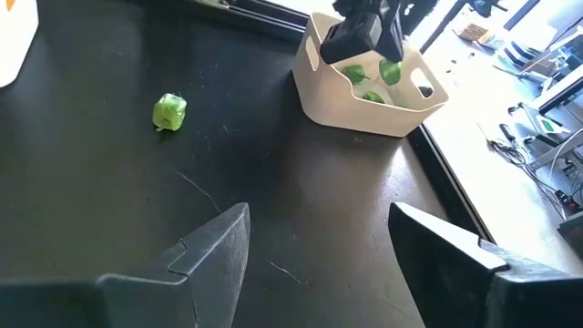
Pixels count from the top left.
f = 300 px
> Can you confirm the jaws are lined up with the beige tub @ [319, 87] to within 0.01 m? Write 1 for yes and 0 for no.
0
